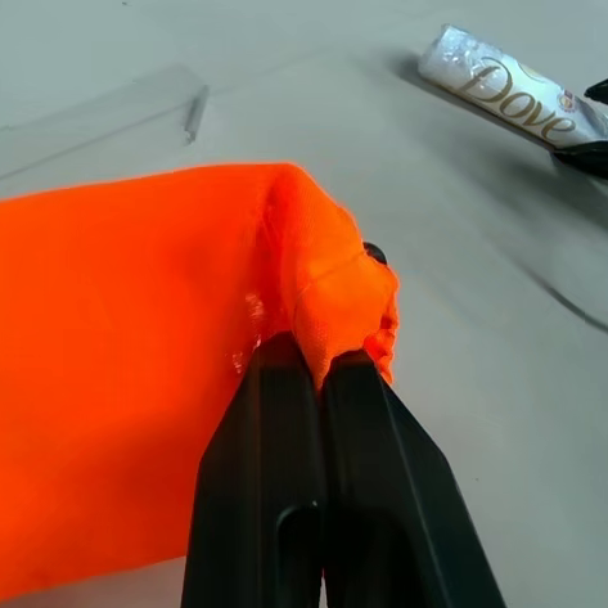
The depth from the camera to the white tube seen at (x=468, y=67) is 13 inches.
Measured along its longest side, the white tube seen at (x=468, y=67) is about 5 inches.
